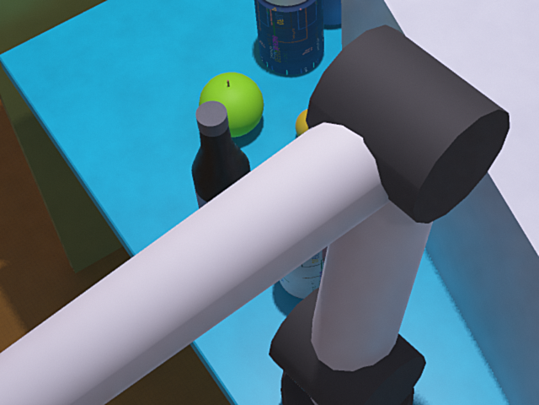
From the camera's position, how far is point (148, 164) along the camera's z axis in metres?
1.342

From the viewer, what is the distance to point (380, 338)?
3.275ft

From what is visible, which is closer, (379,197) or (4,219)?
(379,197)

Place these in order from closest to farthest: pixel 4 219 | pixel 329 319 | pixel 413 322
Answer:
pixel 329 319 → pixel 413 322 → pixel 4 219

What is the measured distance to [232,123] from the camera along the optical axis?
1.309 meters

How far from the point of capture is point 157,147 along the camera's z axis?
135.5 cm

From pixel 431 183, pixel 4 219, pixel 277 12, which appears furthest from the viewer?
pixel 4 219

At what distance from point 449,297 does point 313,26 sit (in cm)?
35.5

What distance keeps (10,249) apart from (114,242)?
19.0cm

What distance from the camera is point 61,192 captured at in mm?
1789

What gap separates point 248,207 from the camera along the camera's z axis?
2.707ft

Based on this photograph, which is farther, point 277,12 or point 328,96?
point 277,12

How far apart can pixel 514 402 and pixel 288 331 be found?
9.94 inches

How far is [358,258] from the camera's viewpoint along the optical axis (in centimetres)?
91.5

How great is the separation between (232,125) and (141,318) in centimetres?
51.1

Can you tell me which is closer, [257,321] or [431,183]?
[431,183]

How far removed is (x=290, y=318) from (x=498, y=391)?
0.817ft

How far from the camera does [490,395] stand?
3.820 ft

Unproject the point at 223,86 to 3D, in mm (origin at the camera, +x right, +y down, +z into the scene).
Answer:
(-52, -132, 1309)

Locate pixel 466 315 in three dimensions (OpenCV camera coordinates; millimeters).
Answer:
(206, 118, 1197)

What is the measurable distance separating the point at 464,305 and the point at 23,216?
1.070 metres

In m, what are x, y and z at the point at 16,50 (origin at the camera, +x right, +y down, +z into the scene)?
(-0.320, -0.192, 1.449)

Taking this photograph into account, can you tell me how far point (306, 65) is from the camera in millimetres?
1385
